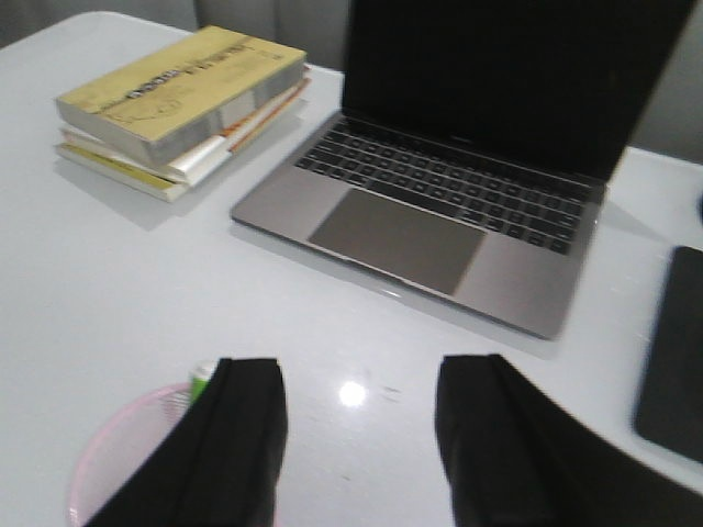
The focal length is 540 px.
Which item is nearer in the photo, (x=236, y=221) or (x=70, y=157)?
(x=236, y=221)

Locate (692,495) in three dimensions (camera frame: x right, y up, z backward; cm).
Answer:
(4.4, -3.1, -6.9)

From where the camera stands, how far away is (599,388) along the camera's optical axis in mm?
385

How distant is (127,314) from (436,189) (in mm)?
296

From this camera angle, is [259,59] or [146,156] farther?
[259,59]

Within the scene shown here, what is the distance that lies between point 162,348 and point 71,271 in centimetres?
11.9

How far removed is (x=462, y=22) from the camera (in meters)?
0.514

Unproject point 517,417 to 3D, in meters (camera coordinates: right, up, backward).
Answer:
(0.028, -0.028, -0.091)

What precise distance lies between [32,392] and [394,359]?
0.834 ft

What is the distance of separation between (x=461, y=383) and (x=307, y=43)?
97.5 centimetres

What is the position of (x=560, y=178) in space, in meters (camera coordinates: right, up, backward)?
(0.209, 0.071, -0.536)

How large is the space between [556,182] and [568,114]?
65mm

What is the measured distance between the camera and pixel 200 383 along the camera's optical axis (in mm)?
263

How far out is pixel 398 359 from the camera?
39.9 centimetres

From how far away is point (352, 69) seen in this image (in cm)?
59.0

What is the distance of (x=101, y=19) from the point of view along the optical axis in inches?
31.72

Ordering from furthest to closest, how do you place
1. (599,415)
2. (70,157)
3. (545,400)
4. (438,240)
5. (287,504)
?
(70,157) > (438,240) > (599,415) > (287,504) > (545,400)

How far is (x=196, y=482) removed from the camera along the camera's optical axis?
7.7cm

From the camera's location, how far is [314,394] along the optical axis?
0.378 metres

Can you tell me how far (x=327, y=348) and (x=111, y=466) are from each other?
0.592ft

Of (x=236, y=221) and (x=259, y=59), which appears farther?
(x=259, y=59)

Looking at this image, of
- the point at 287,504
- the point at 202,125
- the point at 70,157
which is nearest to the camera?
the point at 287,504

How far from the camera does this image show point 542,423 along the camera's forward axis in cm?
8.6
